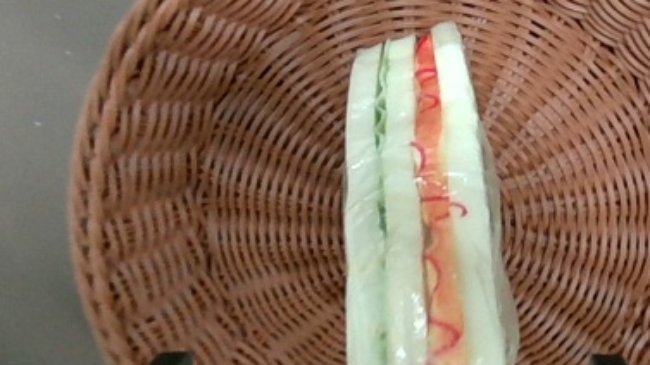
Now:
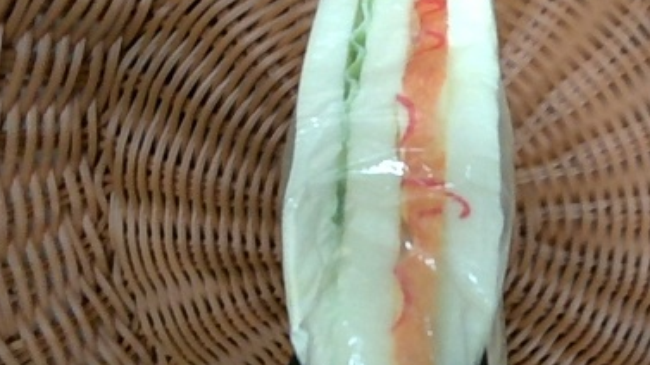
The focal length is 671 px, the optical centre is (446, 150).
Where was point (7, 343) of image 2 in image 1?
[147, 323]
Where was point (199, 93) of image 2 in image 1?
[272, 135]
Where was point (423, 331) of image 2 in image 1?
[446, 287]
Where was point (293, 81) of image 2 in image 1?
[340, 124]
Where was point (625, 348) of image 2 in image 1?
[594, 305]
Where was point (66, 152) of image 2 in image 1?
[177, 183]
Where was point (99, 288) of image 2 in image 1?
[202, 282]
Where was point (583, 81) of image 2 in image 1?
[550, 113]
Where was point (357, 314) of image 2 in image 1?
[405, 278]
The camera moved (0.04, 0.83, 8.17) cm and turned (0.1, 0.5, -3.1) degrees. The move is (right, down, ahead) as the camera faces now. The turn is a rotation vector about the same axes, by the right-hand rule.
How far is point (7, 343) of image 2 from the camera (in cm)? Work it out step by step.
In image 1: (147, 323)
Lens distortion: small
Without the rotation = (147, 323) rotated by (-0.1, -0.5, 3.1) degrees = (131, 308)
Shift in x = 131 - 7 = 124 px
Pixels from centre = 131 - 446 = -315 px
Depth = (focal length * move right - pixels from centre * move ahead) / shift = (671 * 0.04 - (-315) * 8.17) / 124 = (26.84 - (-2573.55)) / 124 = 2600.39 / 124 = 21.0 cm
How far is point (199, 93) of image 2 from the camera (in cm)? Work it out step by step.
In image 1: (272, 135)
Lens distortion: small
Without the rotation = (272, 135) rotated by (-0.1, -0.5, 3.1) degrees = (267, 127)
Shift in x = 267 - 199 = 68 px
Pixels from centre = 267 - 446 = -179 px
Depth = (focal length * move right - pixels from centre * move ahead) / shift = (671 * 0.04 - (-179) * 8.17) / 68 = (26.84 - (-1462.43)) / 68 = 1489.27 / 68 = 21.9 cm
